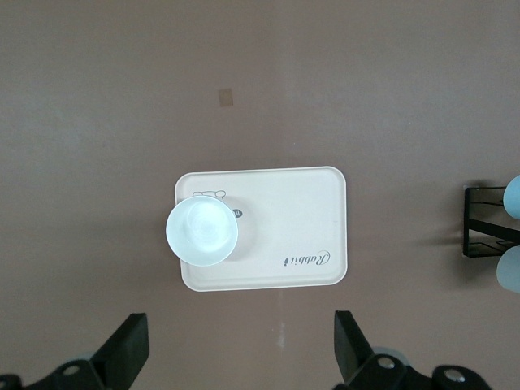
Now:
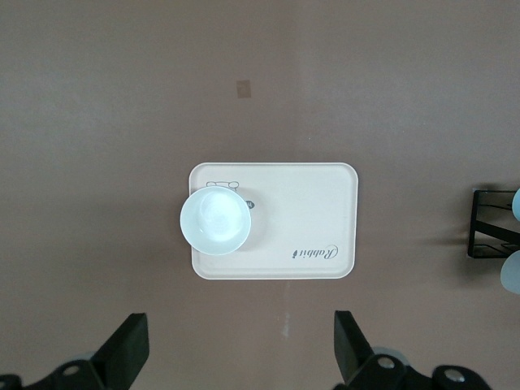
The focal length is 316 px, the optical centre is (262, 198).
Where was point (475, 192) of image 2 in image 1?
[466, 189]
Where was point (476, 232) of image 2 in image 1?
[470, 231]
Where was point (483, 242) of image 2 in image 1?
[477, 240]
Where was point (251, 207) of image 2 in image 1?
[239, 216]
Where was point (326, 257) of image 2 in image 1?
[318, 263]
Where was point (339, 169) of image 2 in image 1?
[326, 173]
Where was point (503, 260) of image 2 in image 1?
[498, 258]
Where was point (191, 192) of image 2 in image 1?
[177, 203]
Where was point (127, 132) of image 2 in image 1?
[111, 145]
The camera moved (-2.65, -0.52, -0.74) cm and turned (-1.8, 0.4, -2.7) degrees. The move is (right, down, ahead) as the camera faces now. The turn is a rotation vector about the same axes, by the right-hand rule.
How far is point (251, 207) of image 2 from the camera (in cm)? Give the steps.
Same point in image 1: (239, 216)
Lens distortion: small
With the camera's turn undone = (239, 216) rotated by (1.8, -0.4, 2.7) degrees = (236, 205)
Disparity in x = 236 − 251 = -15 px
Pixels from centre = 236 − 262 = -26 px
Depth = (focal length × move right − pixels from centre × move ahead) / disparity = (316 × (-2.65) − (-26) × (-0.74)) / (-15) = (-837.4 − 19.24) / (-15) = -856.64 / (-15) = 57.1 cm
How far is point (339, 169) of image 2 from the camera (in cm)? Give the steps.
Same point in image 1: (326, 173)
Lens distortion: small
With the camera's turn undone = (326, 173) rotated by (1.8, -0.4, 2.7) degrees = (325, 166)
Disparity in x = 325 − 339 = -14 px
Pixels from centre = 325 − 262 = 63 px
Depth = (focal length × move right − pixels from centre × move ahead) / disparity = (316 × (-2.65) − 63 × (-0.74)) / (-14) = (-837.4 − (-46.62)) / (-14) = -790.78 / (-14) = 56.5 cm
